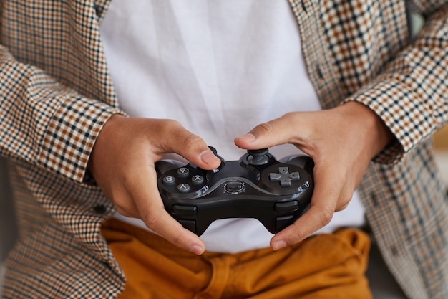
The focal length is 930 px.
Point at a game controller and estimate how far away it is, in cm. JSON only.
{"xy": [238, 190], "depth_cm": 87.2}
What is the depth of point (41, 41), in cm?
109.4
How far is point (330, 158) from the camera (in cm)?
94.4
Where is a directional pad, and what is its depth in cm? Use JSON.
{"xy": [284, 176], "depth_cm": 87.6}
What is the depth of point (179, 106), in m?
1.065
